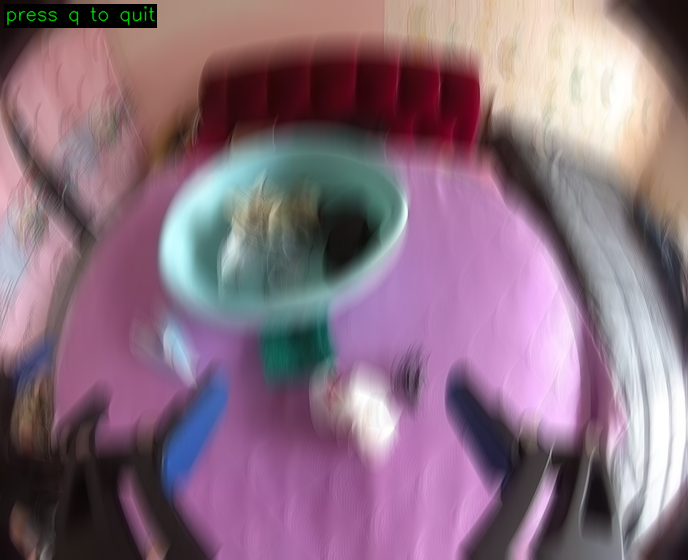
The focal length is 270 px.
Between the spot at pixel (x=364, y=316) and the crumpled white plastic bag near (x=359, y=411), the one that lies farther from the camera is the spot at pixel (x=364, y=316).
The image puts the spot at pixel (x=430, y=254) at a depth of 32 centimetres.
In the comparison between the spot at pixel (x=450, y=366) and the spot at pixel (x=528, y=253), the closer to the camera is the spot at pixel (x=450, y=366).
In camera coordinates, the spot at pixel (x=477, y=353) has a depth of 25 centimetres.
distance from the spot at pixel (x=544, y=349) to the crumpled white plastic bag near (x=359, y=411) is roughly 23 centimetres
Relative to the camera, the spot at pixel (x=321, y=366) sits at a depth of 25 centimetres.
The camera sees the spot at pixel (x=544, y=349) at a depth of 24 centimetres.
